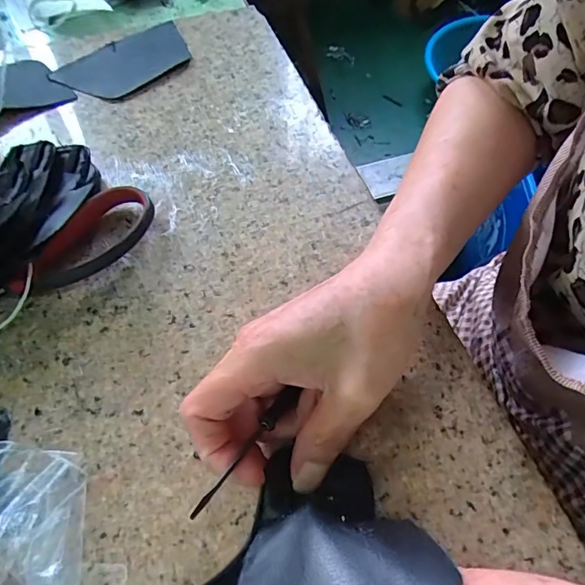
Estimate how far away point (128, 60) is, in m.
0.373
